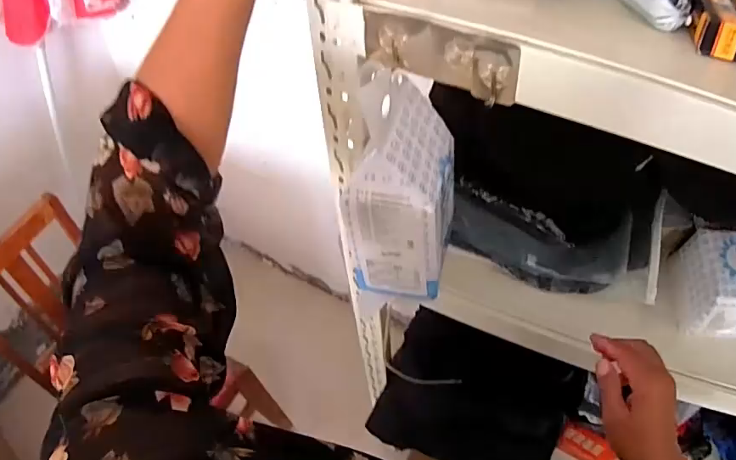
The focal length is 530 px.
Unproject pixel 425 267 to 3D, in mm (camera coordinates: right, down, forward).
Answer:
(56, 38, 513)

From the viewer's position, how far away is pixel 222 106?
0.34m

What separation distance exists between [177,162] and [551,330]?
0.47m

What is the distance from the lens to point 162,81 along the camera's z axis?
30.6cm

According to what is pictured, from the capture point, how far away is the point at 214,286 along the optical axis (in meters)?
0.38

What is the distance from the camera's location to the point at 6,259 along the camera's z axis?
3.078 ft

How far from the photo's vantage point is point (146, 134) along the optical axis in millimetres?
304

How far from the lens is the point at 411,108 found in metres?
0.47

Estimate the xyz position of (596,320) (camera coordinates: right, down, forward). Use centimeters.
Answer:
(27.3, 12.0, 59.2)

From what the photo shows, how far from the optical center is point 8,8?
1.04 metres

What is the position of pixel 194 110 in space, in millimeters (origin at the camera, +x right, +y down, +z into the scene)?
(-113, -74, 321)

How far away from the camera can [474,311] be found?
0.63 m

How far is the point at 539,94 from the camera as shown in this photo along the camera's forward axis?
363 millimetres
